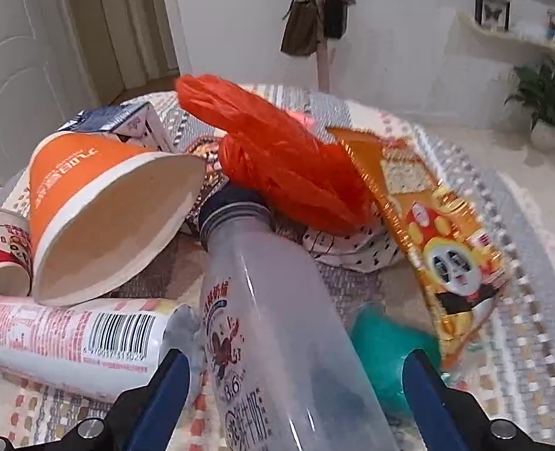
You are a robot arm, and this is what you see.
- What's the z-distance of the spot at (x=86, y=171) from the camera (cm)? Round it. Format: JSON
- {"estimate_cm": 15}
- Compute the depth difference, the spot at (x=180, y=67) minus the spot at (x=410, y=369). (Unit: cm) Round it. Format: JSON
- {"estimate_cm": 159}
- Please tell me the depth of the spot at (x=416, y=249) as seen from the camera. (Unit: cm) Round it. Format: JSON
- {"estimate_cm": 13}
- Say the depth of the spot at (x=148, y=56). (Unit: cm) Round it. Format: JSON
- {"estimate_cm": 288}
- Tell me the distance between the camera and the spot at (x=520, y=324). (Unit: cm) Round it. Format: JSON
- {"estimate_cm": 15}
